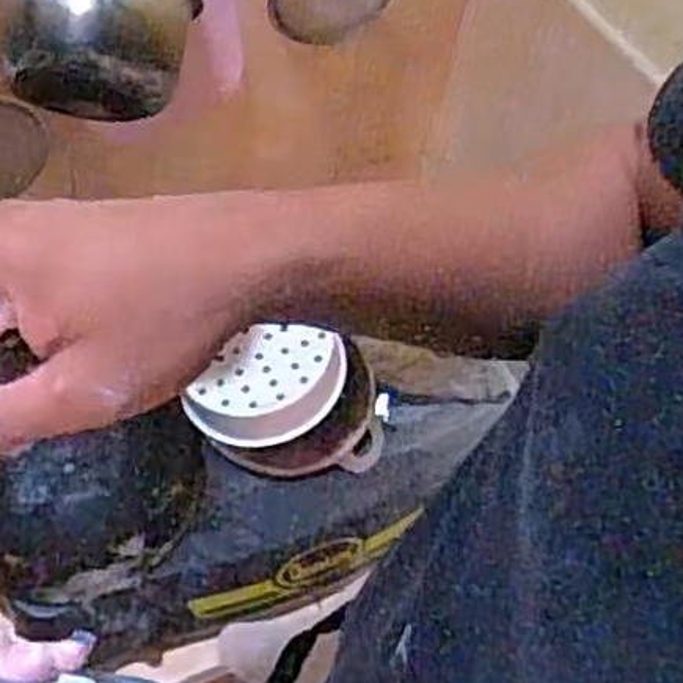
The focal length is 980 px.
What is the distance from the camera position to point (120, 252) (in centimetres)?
29.1

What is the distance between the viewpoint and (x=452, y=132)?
1.284 metres

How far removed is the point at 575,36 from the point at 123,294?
104.2 cm

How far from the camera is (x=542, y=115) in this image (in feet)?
4.147

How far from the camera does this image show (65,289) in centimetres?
28.2

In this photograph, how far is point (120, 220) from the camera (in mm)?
300

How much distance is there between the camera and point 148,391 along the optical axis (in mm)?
295

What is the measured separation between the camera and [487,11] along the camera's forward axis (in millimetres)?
1163

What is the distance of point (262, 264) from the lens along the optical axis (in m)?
0.314

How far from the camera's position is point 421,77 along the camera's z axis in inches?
48.58

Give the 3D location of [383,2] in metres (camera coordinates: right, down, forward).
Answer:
(0.051, -0.405, 1.128)

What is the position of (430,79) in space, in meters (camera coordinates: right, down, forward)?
(0.115, -0.339, 1.238)

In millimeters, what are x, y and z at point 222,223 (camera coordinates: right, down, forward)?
(-39, -39, 316)
